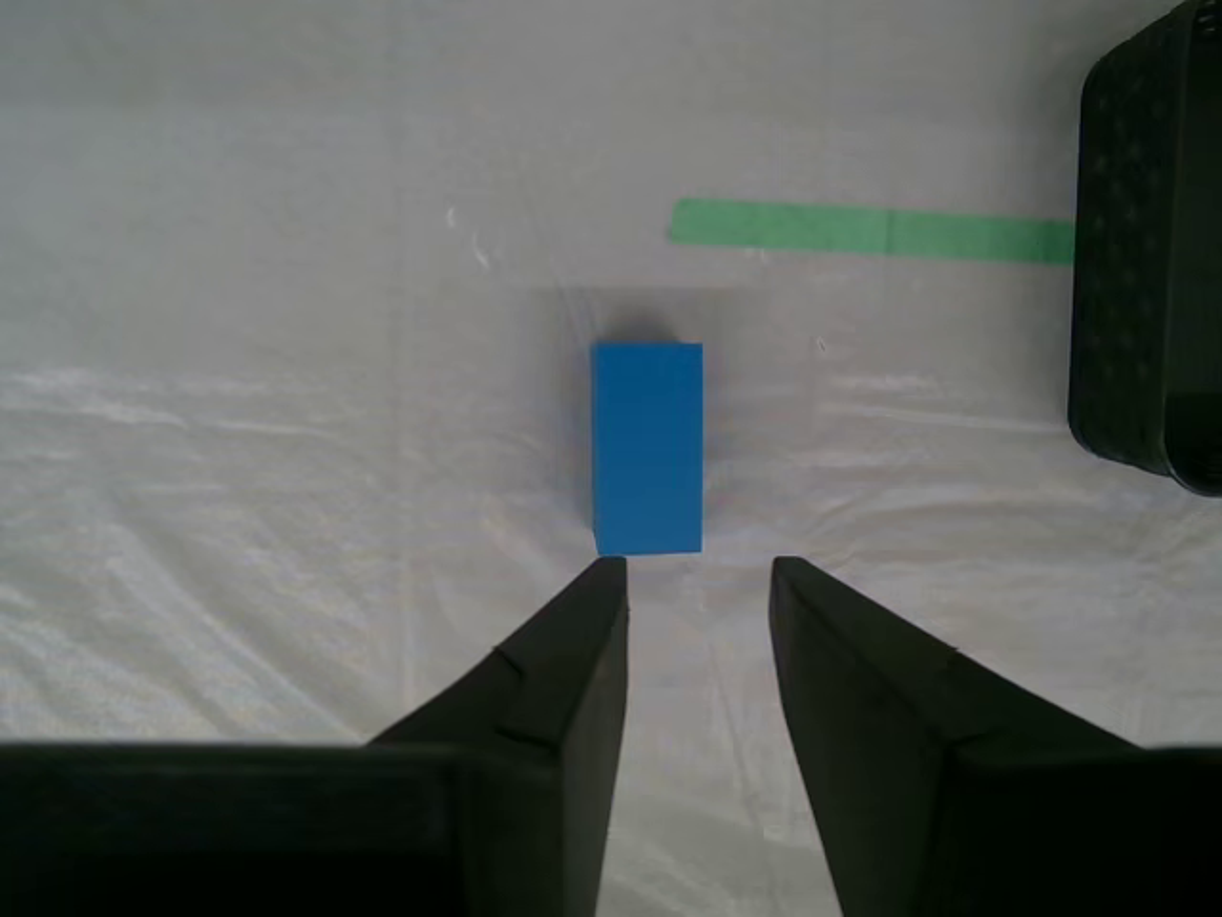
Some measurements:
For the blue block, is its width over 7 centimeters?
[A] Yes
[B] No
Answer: B
